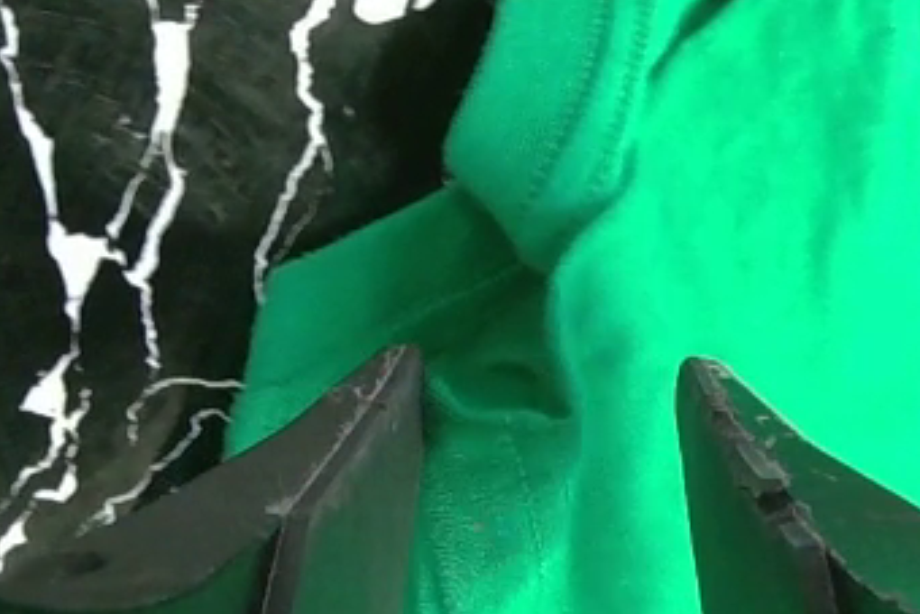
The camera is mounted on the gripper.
[request] Distance from the end of the fingers to the green cloth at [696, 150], please.
(A) 13 centimetres
(B) 7 centimetres
[reply] (B) 7 centimetres
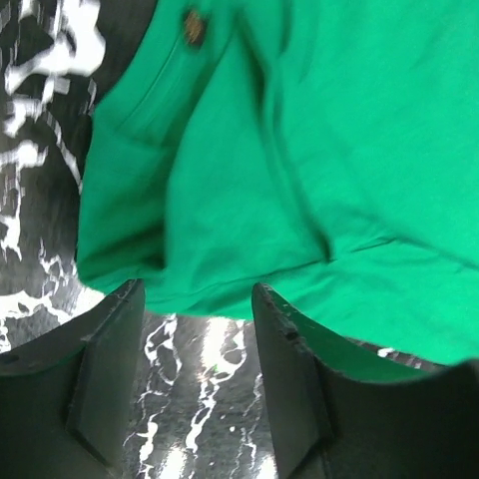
[request] Distance from the end of the fingers to the green cloth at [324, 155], please.
(A) 7 centimetres
(B) 15 centimetres
[reply] (B) 15 centimetres
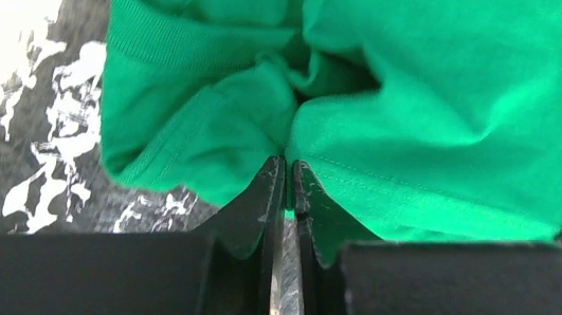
[request] Distance from the end of the fingers to the green cloth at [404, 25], please.
(A) 7 centimetres
(B) 3 centimetres
(C) 1 centimetre
(D) 2 centimetres
[reply] (A) 7 centimetres
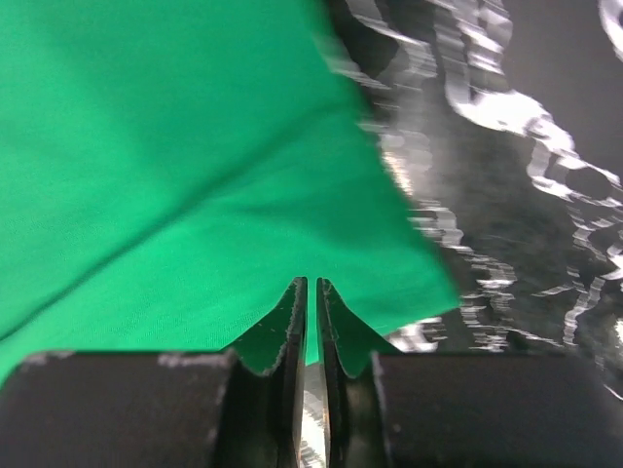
[request] Distance from the end of the fingers to the green t-shirt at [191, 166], please.
(A) 8 centimetres
(B) 11 centimetres
[reply] (A) 8 centimetres
